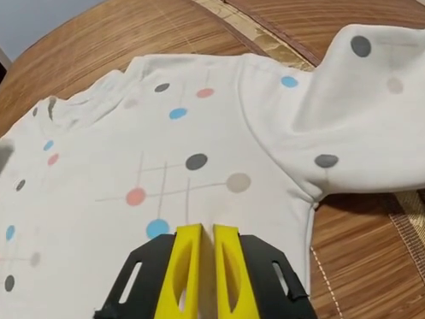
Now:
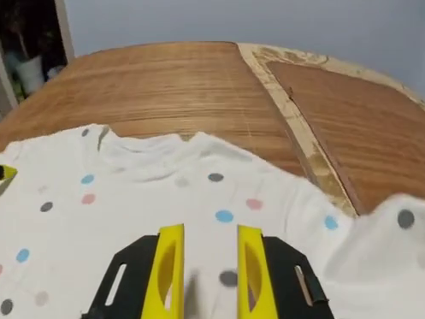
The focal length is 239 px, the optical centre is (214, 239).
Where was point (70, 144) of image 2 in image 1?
[26, 127]
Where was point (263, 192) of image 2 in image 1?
[212, 80]
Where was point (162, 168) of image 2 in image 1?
[110, 103]
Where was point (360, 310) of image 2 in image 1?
[340, 143]
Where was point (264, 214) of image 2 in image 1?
[216, 97]
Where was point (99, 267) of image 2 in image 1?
[74, 206]
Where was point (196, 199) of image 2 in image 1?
[147, 112]
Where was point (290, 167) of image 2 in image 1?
[235, 52]
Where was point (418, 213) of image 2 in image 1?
[373, 38]
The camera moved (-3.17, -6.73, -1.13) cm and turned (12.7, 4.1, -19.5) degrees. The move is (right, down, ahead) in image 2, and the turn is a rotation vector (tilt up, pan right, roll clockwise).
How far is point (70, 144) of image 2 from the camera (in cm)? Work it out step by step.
Match in image 1: (26, 127)
Lens distortion: too large to triangulate
Estimated depth ≈ 37.5 cm
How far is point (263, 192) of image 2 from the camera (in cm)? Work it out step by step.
Match in image 1: (212, 80)
Lens distortion: too large to triangulate
Estimated depth ≈ 31.0 cm
